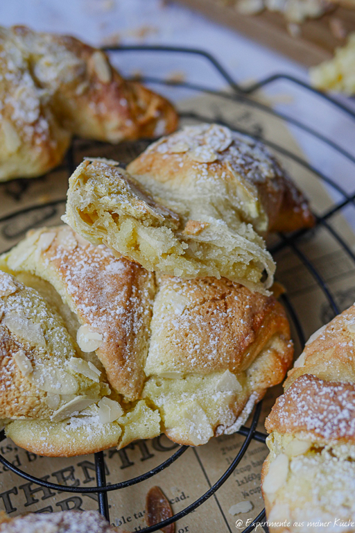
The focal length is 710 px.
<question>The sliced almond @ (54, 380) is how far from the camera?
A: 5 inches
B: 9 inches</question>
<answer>B: 9 inches</answer>
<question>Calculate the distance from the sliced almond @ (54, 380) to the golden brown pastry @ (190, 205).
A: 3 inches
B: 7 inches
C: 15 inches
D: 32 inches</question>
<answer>A: 3 inches</answer>
